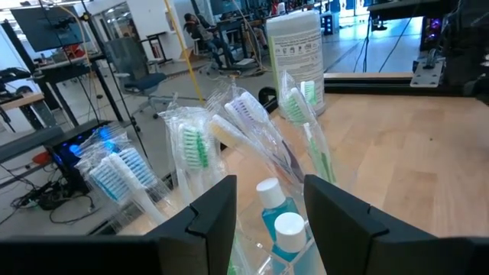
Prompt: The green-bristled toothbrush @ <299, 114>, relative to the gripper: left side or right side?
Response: In the photo, the green-bristled toothbrush @ <299, 114> is found to the right of the gripper.

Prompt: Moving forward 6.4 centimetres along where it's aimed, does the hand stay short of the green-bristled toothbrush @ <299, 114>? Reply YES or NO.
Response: YES

